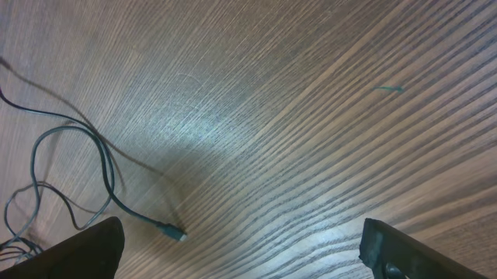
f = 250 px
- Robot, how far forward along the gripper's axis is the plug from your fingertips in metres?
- roughly 0.151 metres
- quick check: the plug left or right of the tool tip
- left
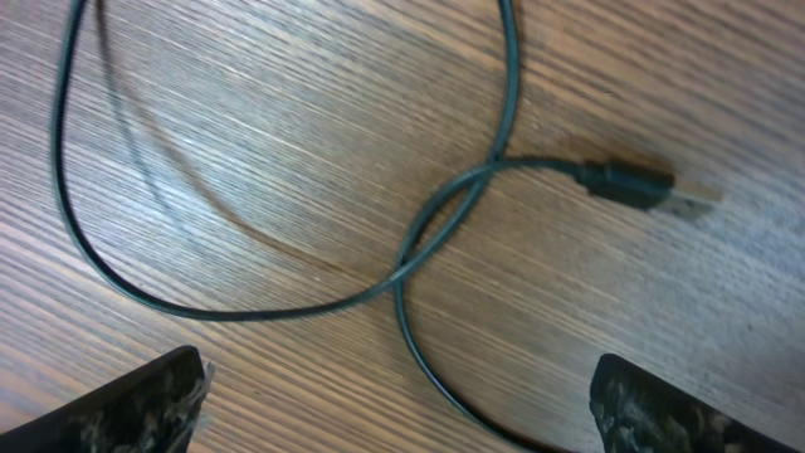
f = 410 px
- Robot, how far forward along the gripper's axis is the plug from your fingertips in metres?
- roughly 0.037 metres
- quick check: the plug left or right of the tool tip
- right
